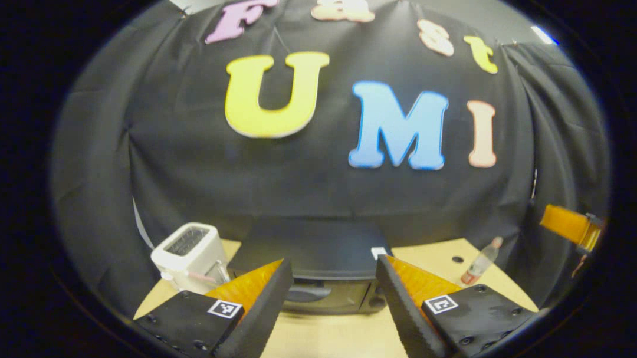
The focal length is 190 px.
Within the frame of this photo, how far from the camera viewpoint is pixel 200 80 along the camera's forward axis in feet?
1.623

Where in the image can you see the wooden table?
[334,344]

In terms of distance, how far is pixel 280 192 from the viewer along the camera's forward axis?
61.3 centimetres

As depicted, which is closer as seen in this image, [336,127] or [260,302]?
[260,302]

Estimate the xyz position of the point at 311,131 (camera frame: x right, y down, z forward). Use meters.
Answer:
(-0.022, -0.163, 0.550)

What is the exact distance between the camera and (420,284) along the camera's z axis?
81mm

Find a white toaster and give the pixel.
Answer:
(189, 253)

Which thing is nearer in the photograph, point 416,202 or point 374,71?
point 374,71

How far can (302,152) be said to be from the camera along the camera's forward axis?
22.43 inches

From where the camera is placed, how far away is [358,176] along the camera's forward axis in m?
0.592

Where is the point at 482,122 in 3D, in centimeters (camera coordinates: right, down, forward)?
(65.2, -25.9, 50.9)

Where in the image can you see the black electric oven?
(310, 249)

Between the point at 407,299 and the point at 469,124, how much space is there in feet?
2.471

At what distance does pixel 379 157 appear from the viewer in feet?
1.879

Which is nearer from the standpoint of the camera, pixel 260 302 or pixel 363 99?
pixel 260 302

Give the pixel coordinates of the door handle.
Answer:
[306, 292]

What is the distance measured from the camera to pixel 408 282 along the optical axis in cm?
8.7

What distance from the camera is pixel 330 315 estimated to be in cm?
32.0

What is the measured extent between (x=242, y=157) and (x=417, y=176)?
59.0cm

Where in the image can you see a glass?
[218,271]

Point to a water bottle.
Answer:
(480, 266)

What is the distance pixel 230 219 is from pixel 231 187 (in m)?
0.157

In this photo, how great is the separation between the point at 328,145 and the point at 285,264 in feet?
1.560
